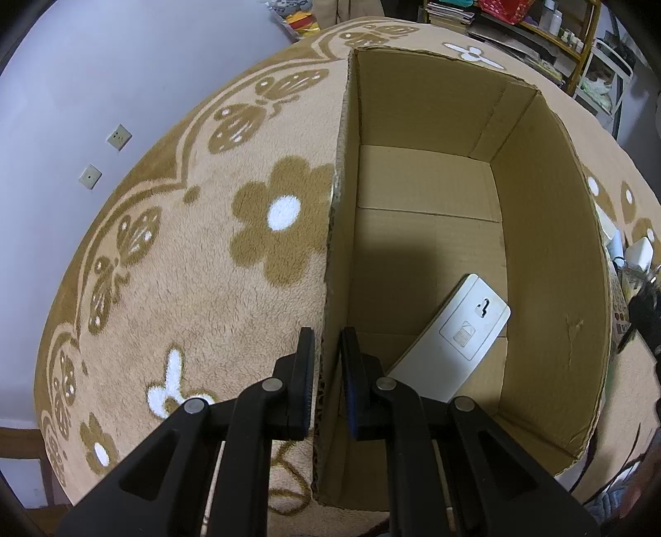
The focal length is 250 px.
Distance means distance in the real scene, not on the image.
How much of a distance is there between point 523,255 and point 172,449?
22.7 centimetres

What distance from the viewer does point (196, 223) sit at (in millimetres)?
228

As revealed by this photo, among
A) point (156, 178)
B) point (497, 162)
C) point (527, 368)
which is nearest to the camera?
point (527, 368)

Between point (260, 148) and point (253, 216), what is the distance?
8.8cm

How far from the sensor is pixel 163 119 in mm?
759

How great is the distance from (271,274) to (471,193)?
186 millimetres

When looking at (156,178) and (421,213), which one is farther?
(156,178)

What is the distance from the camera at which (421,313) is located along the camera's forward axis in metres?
0.17

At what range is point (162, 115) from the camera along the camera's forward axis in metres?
0.74

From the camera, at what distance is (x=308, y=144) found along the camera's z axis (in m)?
0.23

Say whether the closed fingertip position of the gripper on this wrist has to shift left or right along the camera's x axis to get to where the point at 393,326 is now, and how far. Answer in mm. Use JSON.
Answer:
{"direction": "right", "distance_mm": 47}

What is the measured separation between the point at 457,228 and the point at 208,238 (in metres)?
0.22

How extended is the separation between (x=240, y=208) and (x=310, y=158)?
0.08 meters

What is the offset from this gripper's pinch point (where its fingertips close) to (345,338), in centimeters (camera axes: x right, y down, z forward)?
(0.8, -0.5, -2.4)

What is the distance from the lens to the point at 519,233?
0.16 metres

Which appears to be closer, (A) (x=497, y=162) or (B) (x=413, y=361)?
(B) (x=413, y=361)

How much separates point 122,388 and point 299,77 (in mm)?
454

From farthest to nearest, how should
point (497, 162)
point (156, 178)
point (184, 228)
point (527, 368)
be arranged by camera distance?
point (156, 178) > point (184, 228) > point (497, 162) > point (527, 368)

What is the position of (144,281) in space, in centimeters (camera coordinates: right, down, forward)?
(-19.3, 1.3, 21.9)

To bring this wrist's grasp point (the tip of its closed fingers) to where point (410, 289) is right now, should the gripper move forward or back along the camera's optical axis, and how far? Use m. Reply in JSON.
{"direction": "forward", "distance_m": 0.049}

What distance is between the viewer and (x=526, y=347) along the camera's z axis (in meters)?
0.14

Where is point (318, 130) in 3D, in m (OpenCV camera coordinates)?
(-0.009, -0.146, 0.239)

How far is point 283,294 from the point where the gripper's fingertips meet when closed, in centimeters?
7.4

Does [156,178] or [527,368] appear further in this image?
[156,178]

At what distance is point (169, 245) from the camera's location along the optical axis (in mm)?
227

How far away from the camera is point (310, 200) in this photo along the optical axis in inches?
8.45

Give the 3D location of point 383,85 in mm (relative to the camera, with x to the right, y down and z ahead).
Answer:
(40, -130, 143)
